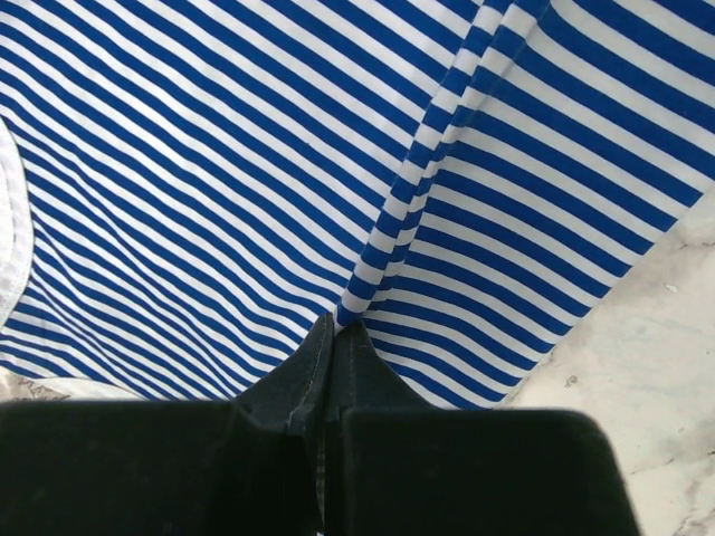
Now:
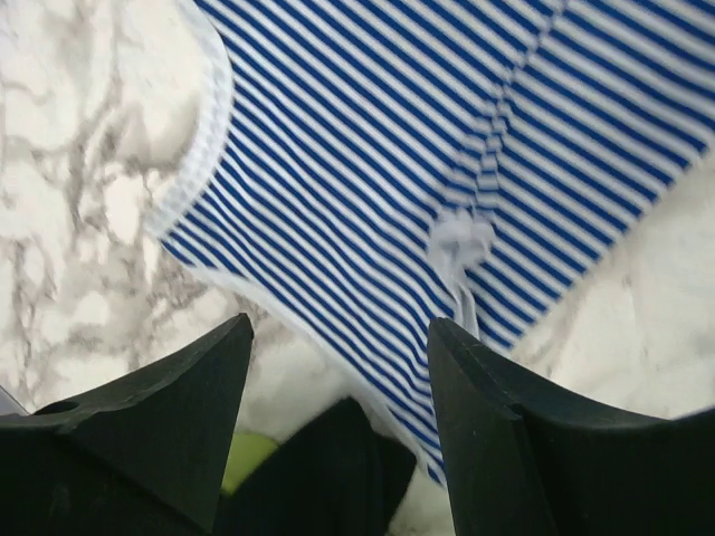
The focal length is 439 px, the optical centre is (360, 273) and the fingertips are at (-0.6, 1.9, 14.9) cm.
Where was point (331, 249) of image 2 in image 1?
[198, 349]
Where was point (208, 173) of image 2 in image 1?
[25, 267]
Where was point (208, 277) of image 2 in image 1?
[65, 387]
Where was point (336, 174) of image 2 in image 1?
[180, 266]
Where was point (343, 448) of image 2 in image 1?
out of view
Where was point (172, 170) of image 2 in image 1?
out of view
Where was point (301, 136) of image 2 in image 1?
[124, 218]
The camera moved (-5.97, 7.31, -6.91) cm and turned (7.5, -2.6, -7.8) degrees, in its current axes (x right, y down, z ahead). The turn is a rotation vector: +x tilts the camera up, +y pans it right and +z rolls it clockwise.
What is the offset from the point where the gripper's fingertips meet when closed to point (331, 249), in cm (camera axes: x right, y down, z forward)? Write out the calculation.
In image 1: (198, 349)
Lens distortion: small
Without the rotation = (198, 349) rotated by (-7.5, 2.6, 7.8) degrees = (203, 386)
Parallax in y = 386 - 249 = 137 px
Pixels from centre = 386 - 273 = 113 px
Depth = (focal length * move down - pixels from centre * move ahead) / parallax = (439 * 7.31 - 113 * (-6.91)) / 137 = (3209.09 - (-780.83)) / 137 = 3989.92 / 137 = 29.1 cm
Right of the camera = (x - centre x) * depth / focal length = (331 - 360) * 29.1 / 439 = -1.9 cm
Down from the camera = (y - centre y) * depth / focal length = (249 - 273) * 29.1 / 439 = -1.6 cm
From the fingertips = (right, down, depth) - fingertips = (-1.9, -1.6, 29.1) - (-0.6, 1.9, 14.9) = (-1.3, -3.5, 14.2) cm
Between the fingers? no
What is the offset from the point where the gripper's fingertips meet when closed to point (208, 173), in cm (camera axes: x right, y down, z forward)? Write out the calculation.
In image 1: (25, 267)
Lens distortion: small
Without the rotation = (25, 267) rotated by (-7.5, 2.6, 7.8) degrees = (55, 281)
Parallax in x = 55 - 208 = -153 px
Pixels from centre = 55 - 360 = -305 px
Depth = (focal length * move right - pixels from centre * move ahead) / parallax = (439 * (-5.97) - (-305) * (-6.91)) / (-153) = (-2620.83 - 2107.55) / (-153) = -4728.38 / (-153) = 30.9 cm
Right of the camera = (x - centre x) * depth / focal length = (208 - 360) * 30.9 / 439 = -10.7 cm
Down from the camera = (y - centre y) * depth / focal length = (173 - 273) * 30.9 / 439 = -7.0 cm
From the fingertips = (right, down, depth) - fingertips = (-10.7, -7.0, 30.9) - (-0.6, 1.9, 14.9) = (-10.1, -8.9, 16.0) cm
Between the fingers? no
